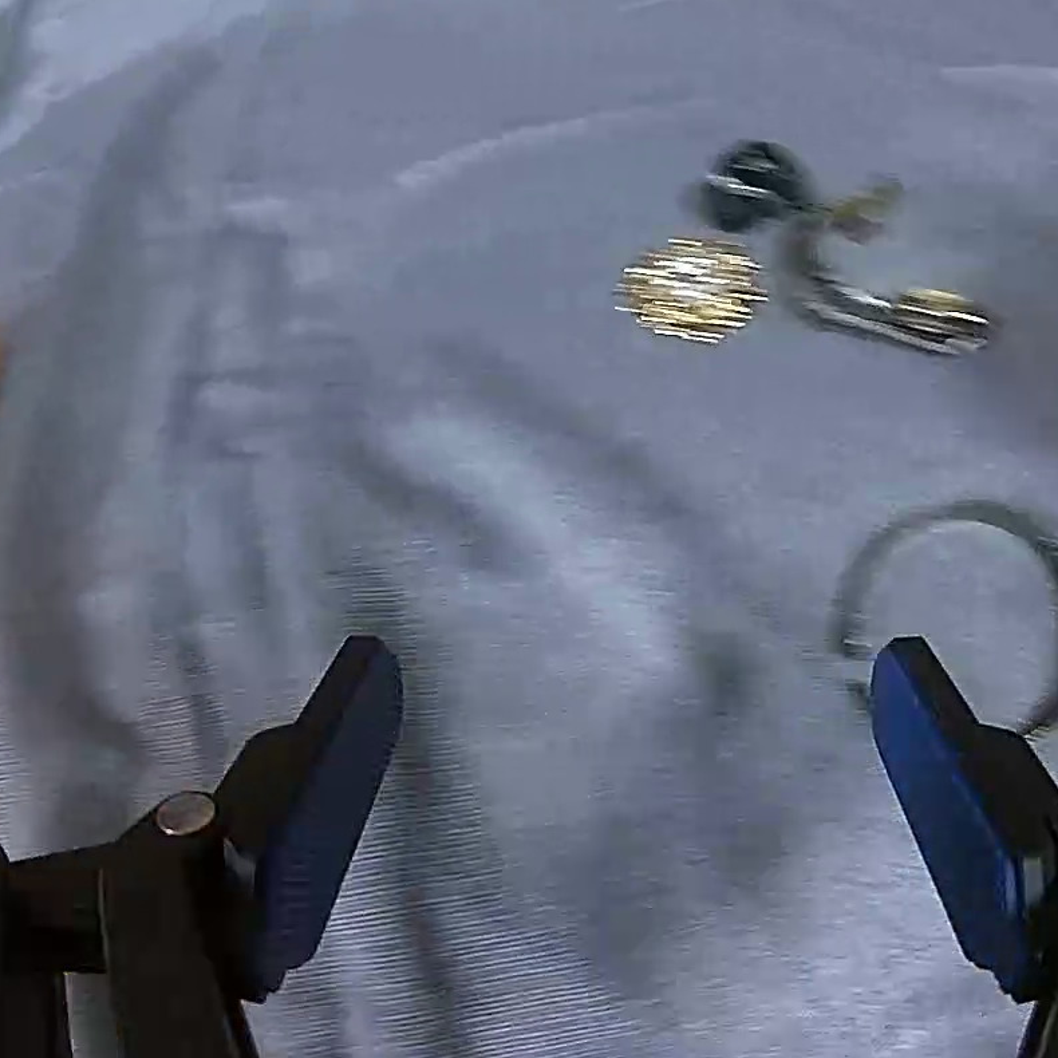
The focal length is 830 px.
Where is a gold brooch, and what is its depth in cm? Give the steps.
Pixel: (693, 287)
Endpoints: (618, 280), (766, 299)
Apparent size = sqrt((766 - 618)**2 + (299 - 280)**2) = 149 px
Real size ~ 4.5 cm
Depth = focal length * real size / apparent size = 830 * 4.5 / 149 = 25.1 cm
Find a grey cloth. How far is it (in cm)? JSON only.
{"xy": [500, 324], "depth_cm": 24.5}
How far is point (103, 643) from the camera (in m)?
0.183
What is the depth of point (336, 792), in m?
0.089
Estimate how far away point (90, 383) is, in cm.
23.7
